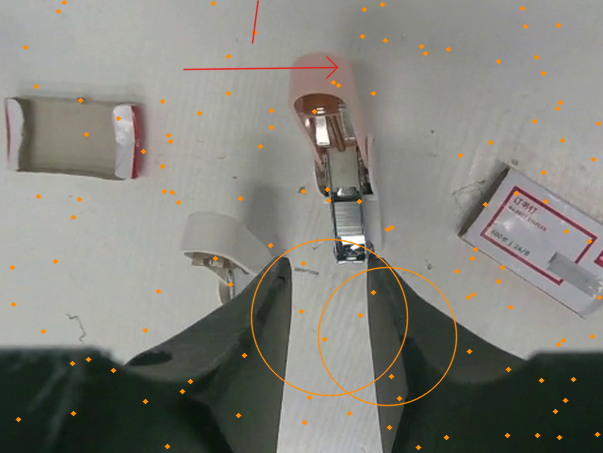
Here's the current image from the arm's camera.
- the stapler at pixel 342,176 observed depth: 21.4cm.
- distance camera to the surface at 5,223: 28.4cm.
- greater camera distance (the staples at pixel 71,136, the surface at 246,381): The staples at pixel 71,136.
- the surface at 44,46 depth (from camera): 25.6cm.
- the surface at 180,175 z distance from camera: 25.3cm.
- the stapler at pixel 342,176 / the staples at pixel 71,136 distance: 14.9cm.
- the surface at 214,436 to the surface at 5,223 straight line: 27.8cm.
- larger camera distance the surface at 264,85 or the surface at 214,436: The surface at 264,85.
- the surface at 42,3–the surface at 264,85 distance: 12.6cm.
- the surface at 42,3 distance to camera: 25.2cm.
